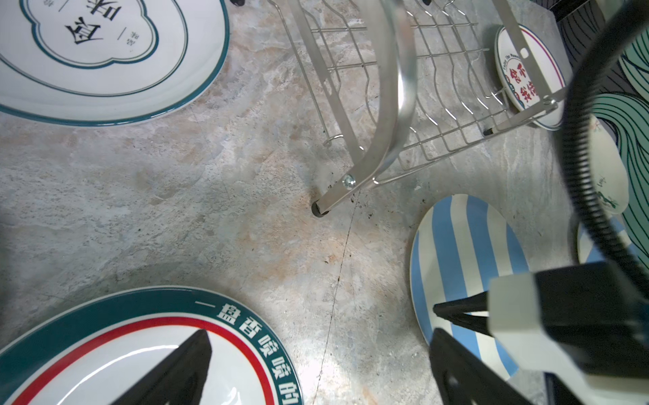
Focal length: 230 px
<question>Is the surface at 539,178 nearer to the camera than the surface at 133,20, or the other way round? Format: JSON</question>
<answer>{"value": "surface at 133,20"}</answer>
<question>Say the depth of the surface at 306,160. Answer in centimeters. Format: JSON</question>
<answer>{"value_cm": 23.3}</answer>
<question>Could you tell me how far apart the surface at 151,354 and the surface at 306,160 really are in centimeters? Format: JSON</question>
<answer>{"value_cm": 19.0}</answer>
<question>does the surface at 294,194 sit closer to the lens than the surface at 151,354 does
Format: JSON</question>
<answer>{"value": false}</answer>
